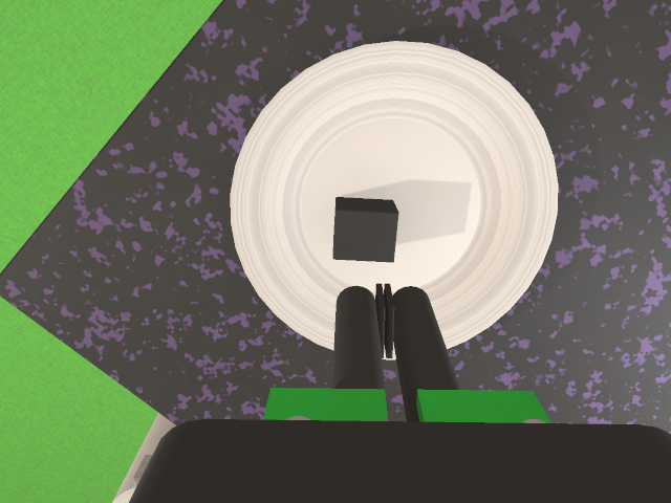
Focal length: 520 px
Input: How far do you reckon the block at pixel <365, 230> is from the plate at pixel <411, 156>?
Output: 71 millimetres
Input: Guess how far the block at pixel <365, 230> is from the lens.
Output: 371 millimetres
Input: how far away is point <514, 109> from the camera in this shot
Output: 364 millimetres
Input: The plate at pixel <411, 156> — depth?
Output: 393 millimetres
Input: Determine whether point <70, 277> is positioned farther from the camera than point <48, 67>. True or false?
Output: false
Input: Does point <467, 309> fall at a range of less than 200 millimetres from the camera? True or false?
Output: false
